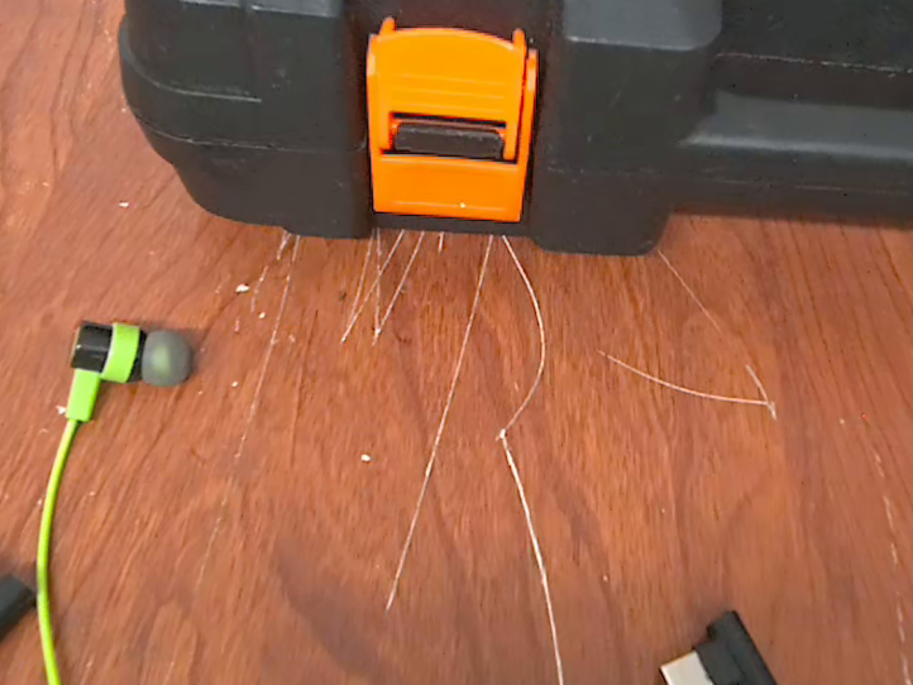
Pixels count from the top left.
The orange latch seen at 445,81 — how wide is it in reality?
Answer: about 3.3 cm
